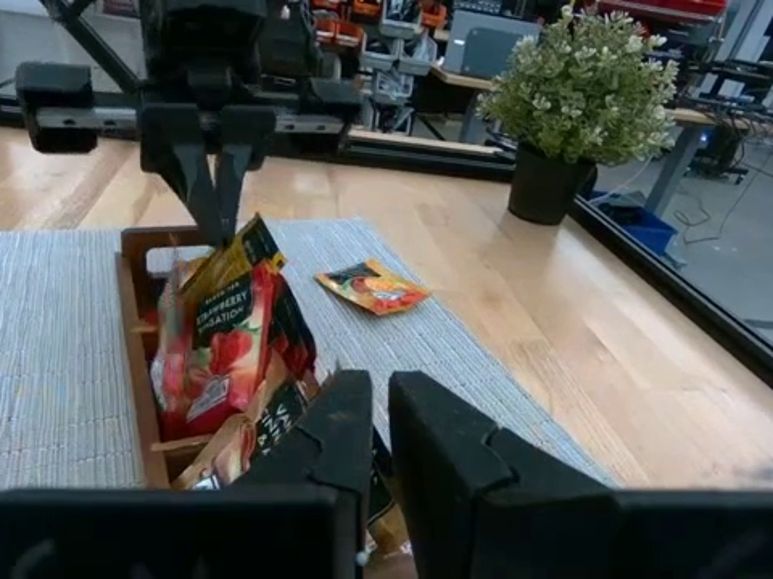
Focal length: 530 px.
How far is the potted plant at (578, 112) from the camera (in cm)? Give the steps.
True span ~ 15.6 cm
Endpoints: (526, 37), (613, 163)
Span in pixels = sqrt((613 - 526)**2 + (163 - 37)**2) = 153 px
Depth = focal length * true span / span in pixels = 530 * 15.6 / 153 = 54.0 cm
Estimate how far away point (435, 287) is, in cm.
44.3
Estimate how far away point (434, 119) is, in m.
2.413
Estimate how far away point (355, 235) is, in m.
0.504
